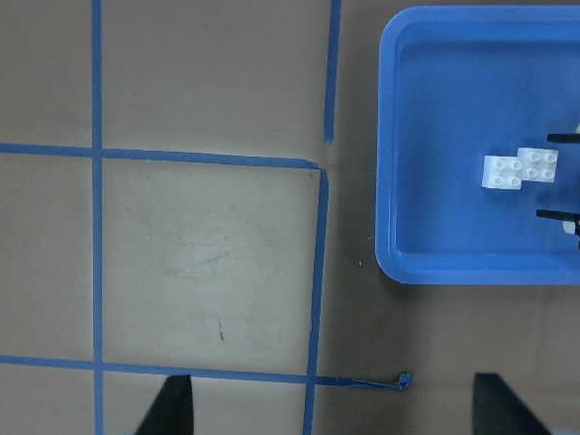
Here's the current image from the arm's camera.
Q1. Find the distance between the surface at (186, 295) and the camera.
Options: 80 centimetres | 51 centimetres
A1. 51 centimetres

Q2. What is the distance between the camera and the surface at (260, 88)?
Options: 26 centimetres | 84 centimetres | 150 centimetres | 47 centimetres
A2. 47 centimetres

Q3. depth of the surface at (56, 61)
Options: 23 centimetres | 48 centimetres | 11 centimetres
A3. 48 centimetres

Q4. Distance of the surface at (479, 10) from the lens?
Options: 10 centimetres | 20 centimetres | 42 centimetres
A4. 42 centimetres

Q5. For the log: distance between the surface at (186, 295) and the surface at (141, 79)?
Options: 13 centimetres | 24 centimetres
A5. 24 centimetres

